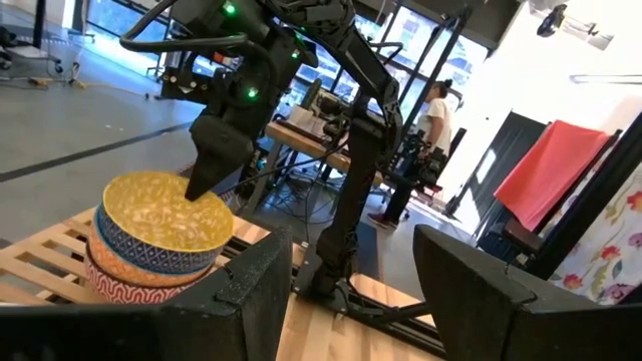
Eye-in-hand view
Operator: The yellow patterned bowl seen at x=166, y=232 or the red cloth seen at x=556, y=160: which is more compact in the real world?
Robot: The yellow patterned bowl
Operator: Relative position in the image: is the yellow patterned bowl seen at x=166, y=232 right or left of the red cloth seen at x=556, y=160?
Robot: Left
Operator: If the yellow patterned bowl seen at x=166, y=232 stays put, does the red cloth seen at x=556, y=160 need a nudge closer to the camera or farther from the camera to meet it?
Robot: Closer
